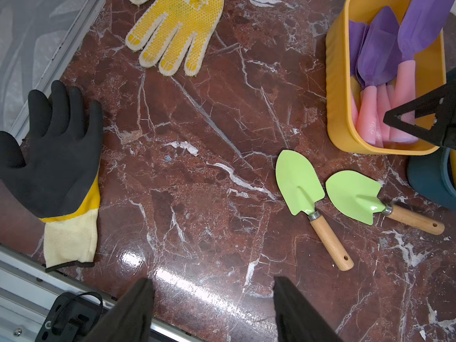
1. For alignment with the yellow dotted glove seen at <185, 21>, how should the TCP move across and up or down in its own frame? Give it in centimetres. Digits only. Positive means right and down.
(-4.5, -15.4)
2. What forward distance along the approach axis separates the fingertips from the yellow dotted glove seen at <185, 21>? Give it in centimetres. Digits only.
33.8
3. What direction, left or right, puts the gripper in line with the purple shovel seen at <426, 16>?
right
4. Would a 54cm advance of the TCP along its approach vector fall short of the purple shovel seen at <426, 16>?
No.
